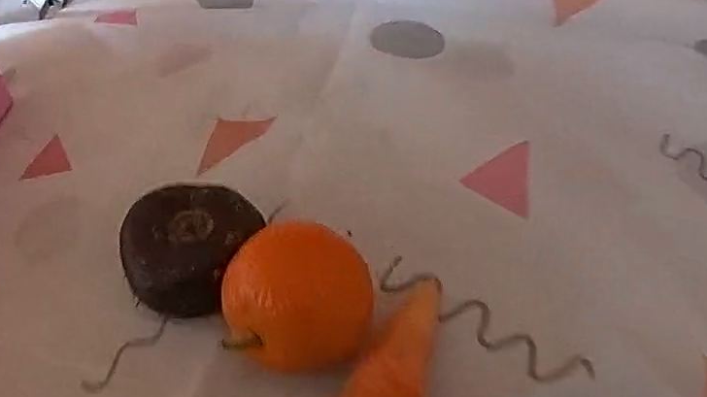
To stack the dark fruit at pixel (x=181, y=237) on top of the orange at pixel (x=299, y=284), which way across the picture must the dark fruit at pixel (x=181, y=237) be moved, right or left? right
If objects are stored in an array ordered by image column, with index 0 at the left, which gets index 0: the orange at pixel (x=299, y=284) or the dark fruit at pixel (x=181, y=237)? the dark fruit
